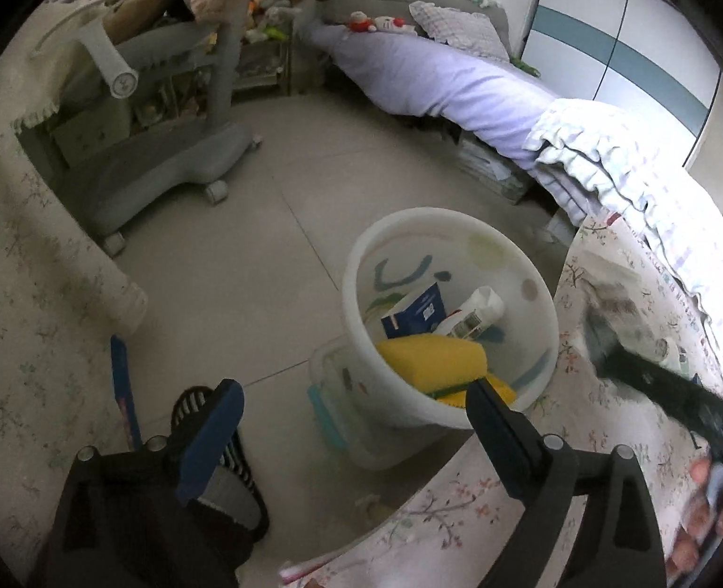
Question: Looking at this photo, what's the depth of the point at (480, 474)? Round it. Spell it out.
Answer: fifteen centimetres

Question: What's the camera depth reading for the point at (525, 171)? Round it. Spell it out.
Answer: seventy-seven centimetres

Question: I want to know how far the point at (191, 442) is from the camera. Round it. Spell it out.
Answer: six centimetres

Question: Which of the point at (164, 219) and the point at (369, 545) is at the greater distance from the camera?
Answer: the point at (164, 219)

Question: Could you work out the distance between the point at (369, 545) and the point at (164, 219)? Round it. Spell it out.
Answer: seventy-seven centimetres

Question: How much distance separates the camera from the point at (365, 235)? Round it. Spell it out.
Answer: twenty-two centimetres

